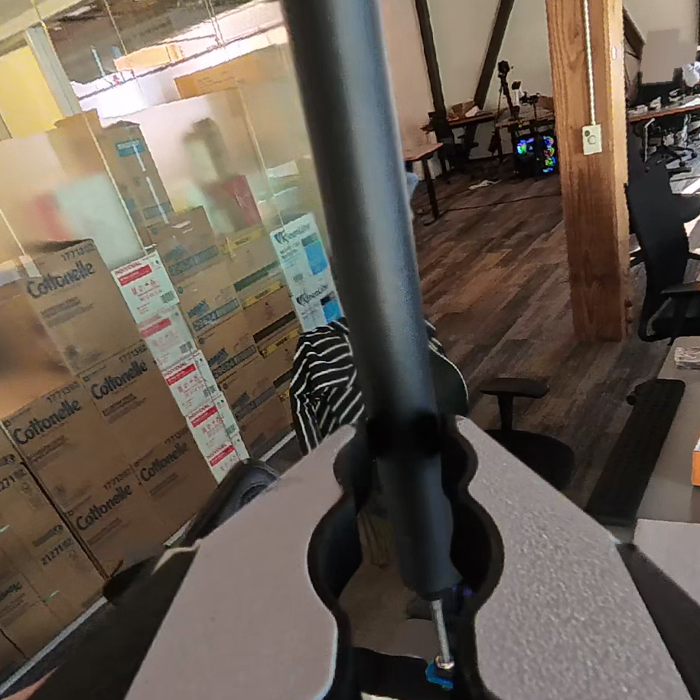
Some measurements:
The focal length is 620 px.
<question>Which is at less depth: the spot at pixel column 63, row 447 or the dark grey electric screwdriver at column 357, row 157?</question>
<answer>Pretty sure it's the dark grey electric screwdriver at column 357, row 157.</answer>
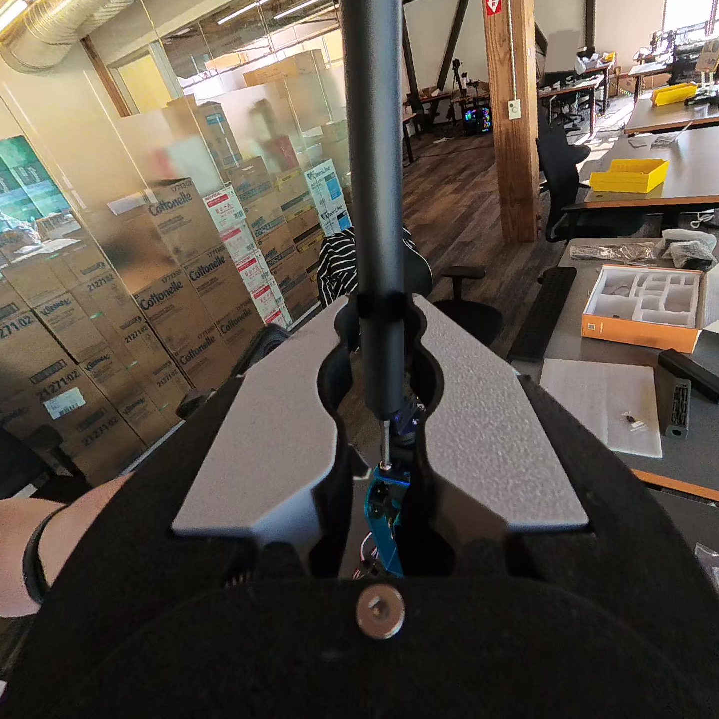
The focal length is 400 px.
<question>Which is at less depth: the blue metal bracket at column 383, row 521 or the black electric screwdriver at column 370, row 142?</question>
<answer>Pretty sure it's the black electric screwdriver.</answer>
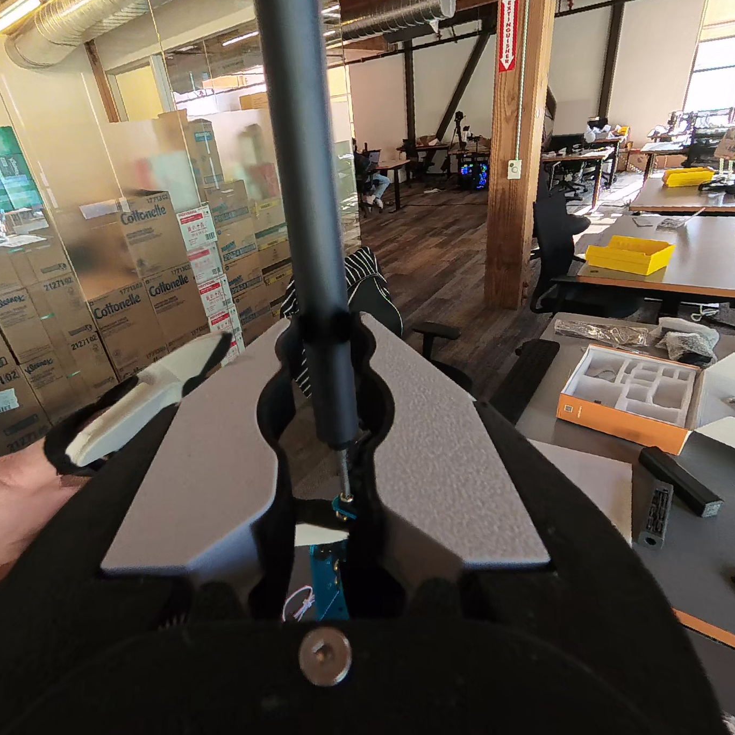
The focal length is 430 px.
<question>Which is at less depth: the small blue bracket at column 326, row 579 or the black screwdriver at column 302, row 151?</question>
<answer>Pretty sure it's the black screwdriver.</answer>
